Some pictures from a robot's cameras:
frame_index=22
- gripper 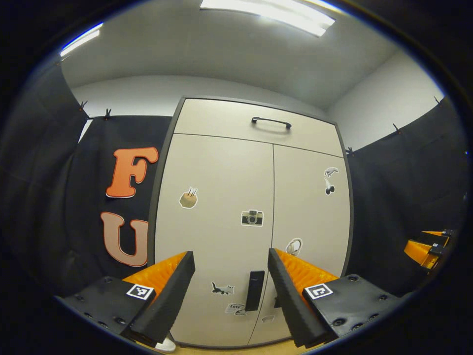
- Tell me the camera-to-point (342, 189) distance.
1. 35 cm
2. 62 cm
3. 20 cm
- 1
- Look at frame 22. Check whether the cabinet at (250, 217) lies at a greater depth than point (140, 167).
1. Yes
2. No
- 2
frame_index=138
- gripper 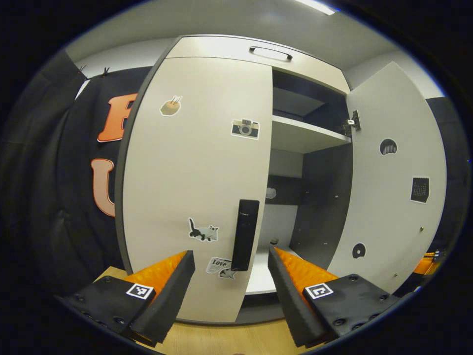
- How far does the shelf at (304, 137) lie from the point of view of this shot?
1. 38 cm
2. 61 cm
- 1
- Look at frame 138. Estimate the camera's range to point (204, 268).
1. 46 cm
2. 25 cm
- 2
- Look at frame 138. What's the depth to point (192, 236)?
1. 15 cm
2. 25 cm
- 2
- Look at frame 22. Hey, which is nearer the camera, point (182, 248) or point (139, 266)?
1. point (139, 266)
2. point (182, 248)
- 2
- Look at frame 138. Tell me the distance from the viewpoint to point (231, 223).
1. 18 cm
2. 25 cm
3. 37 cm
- 2
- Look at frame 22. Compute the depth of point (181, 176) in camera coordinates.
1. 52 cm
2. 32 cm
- 2
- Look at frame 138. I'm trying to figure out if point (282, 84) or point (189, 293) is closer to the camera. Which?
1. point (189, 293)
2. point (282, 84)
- 1
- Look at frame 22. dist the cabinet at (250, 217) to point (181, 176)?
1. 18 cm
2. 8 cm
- 1
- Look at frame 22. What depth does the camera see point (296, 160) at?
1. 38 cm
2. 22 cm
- 1
